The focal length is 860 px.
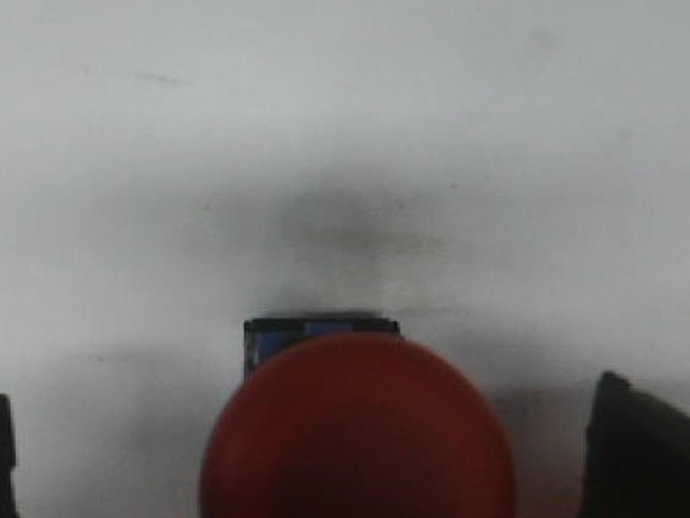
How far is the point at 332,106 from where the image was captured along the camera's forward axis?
0.184 meters

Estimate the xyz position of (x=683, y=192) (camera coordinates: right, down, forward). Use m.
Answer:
(0.074, -0.015, 0.194)

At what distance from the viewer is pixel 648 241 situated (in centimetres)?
19.2

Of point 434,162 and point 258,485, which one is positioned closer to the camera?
point 258,485

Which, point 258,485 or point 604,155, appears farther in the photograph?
point 604,155

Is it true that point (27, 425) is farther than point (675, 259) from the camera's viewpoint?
No

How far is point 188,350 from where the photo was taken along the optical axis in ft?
0.583

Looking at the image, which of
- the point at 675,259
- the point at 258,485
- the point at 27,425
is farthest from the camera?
the point at 675,259

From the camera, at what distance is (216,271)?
17.9 cm

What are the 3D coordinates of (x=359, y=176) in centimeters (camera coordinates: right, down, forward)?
(0.3, -1.8, 18.4)

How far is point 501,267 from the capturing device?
0.616 feet

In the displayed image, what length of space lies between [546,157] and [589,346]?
4.2 cm

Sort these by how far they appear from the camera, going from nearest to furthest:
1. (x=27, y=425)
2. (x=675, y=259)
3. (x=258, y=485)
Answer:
(x=258, y=485)
(x=27, y=425)
(x=675, y=259)

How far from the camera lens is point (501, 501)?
10.7cm

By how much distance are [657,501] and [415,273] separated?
0.091 metres

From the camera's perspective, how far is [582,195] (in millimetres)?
191

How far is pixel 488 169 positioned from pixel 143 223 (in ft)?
0.246

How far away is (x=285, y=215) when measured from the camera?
18.2cm

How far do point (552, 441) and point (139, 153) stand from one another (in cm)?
10.6

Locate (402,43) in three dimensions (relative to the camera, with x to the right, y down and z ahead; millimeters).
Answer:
(12, -47, 187)

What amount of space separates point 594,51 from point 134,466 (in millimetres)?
133

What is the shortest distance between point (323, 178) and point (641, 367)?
8.0 cm

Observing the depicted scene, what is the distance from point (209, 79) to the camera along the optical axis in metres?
0.181
